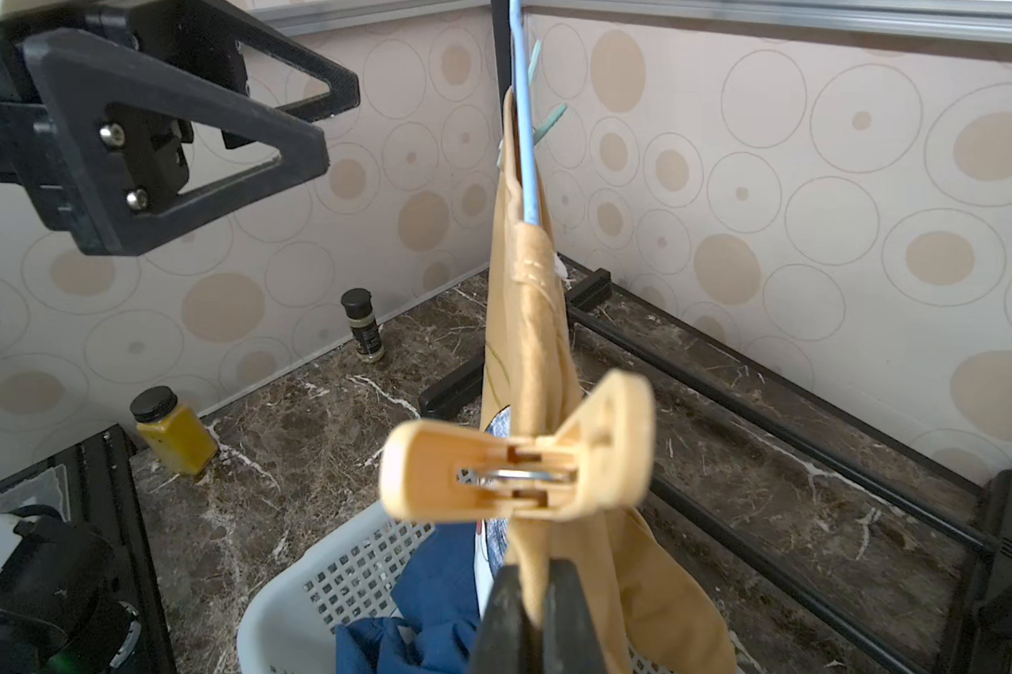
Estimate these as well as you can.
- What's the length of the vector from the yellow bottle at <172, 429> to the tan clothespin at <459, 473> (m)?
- Approx. 0.636 m
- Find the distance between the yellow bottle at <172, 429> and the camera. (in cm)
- Approx. 55.7 cm
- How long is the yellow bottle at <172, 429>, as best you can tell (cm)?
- Approx. 11.1 cm
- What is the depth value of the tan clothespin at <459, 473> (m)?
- Approx. 0.082 m
